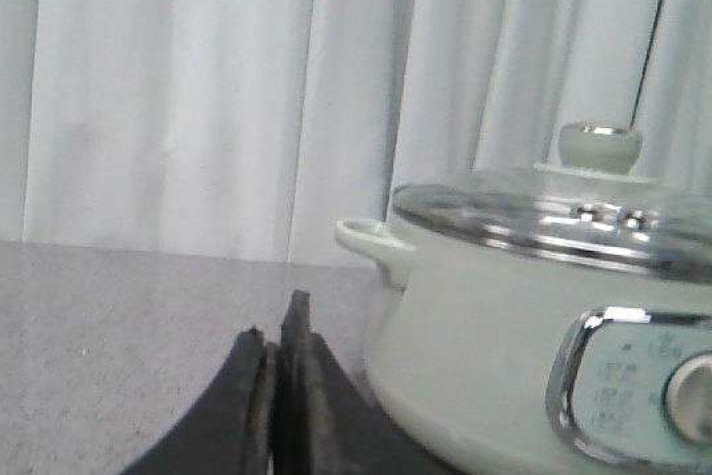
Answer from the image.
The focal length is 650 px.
the lid knob at <607, 147> grasp width	27 mm.
which nearer the lid knob at <607, 147> or the pot at <539, 347>	The pot.
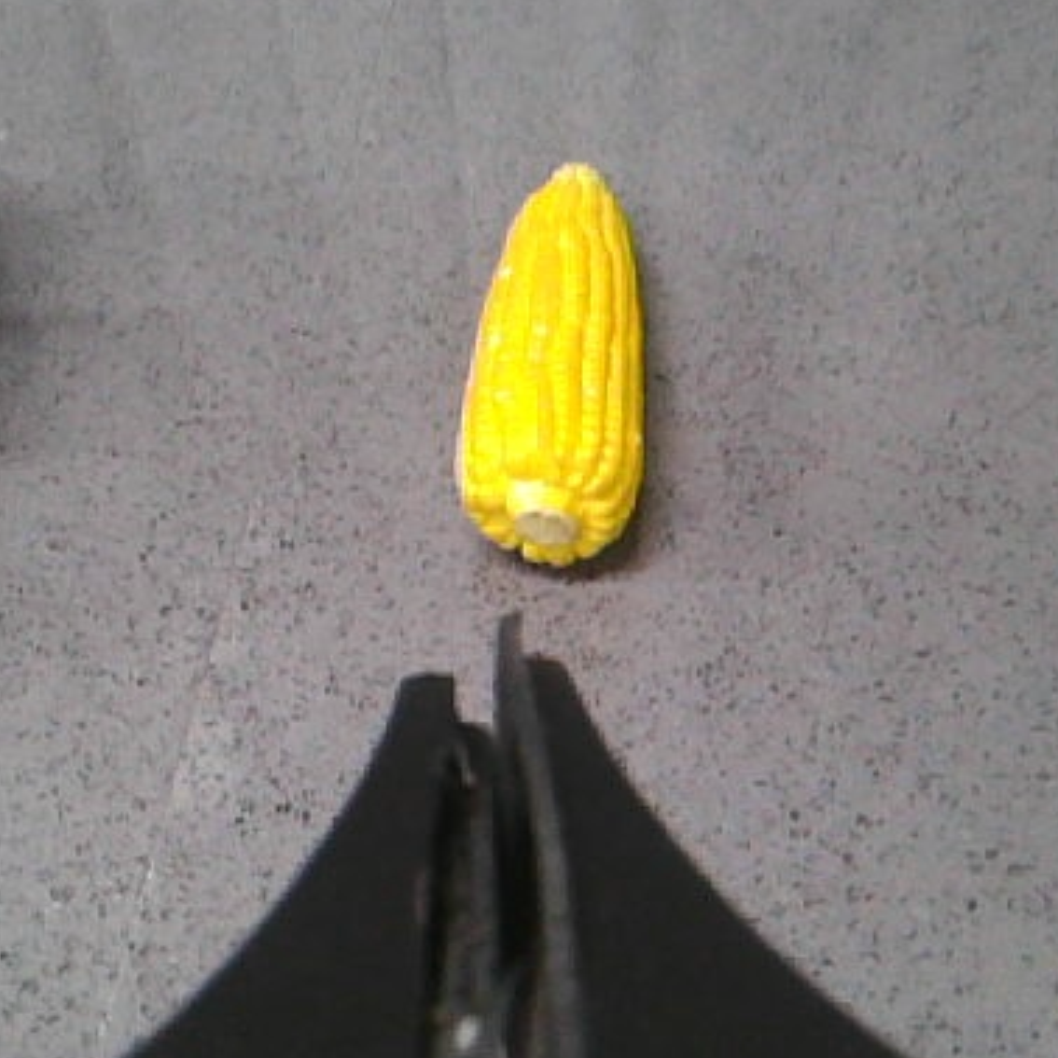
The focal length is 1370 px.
the bright yellow corn cob at <555, 390> grasp width	50 mm.
